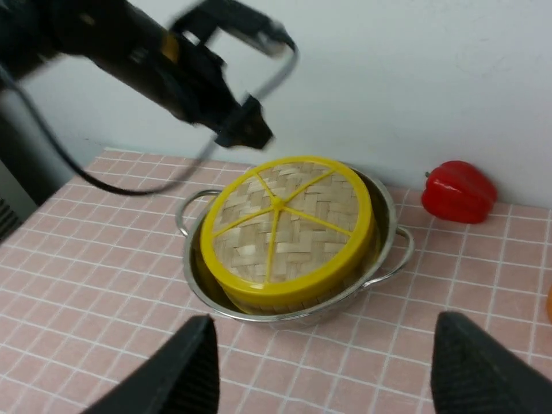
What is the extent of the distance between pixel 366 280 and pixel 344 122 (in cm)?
26.5

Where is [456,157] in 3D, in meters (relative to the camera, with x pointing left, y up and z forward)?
(-0.246, 0.067, 0.699)

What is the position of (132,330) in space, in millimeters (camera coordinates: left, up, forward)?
(193, -168, 717)

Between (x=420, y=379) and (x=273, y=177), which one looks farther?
(x=273, y=177)

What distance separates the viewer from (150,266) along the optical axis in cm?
79.8

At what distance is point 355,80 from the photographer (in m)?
0.69

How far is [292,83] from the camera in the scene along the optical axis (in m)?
0.74

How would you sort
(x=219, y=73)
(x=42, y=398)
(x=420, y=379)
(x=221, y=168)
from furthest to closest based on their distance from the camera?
(x=221, y=168)
(x=42, y=398)
(x=420, y=379)
(x=219, y=73)

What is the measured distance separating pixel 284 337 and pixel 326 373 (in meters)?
0.07

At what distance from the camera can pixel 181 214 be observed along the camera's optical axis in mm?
746

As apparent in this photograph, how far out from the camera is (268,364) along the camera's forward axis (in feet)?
2.04

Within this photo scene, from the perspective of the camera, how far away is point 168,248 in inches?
32.08

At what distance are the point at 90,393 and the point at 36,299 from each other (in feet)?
0.73

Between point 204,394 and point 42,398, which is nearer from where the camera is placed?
point 204,394

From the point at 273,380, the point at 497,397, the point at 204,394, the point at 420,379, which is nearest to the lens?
the point at 497,397

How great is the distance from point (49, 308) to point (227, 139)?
1.548 feet

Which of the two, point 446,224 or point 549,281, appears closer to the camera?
point 549,281

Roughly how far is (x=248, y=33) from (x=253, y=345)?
14.60 inches

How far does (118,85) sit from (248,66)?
28.7cm

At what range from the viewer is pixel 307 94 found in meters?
0.74

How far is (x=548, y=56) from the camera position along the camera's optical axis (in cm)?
54.9

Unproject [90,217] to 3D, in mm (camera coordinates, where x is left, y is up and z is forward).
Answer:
(321, -19, 928)

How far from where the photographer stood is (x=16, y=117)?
117.6 centimetres
